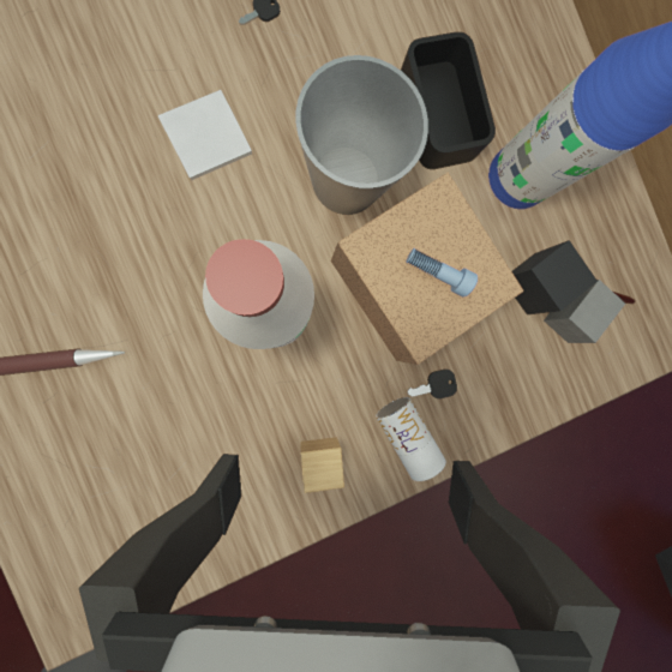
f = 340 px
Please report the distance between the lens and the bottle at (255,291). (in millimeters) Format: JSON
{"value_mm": 135}
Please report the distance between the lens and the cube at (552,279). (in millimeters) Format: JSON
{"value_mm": 280}
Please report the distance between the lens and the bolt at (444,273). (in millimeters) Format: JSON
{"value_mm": 238}
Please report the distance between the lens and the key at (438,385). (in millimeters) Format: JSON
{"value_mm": 308}
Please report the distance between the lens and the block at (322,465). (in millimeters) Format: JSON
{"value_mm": 267}
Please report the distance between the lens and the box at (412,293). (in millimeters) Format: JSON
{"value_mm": 250}
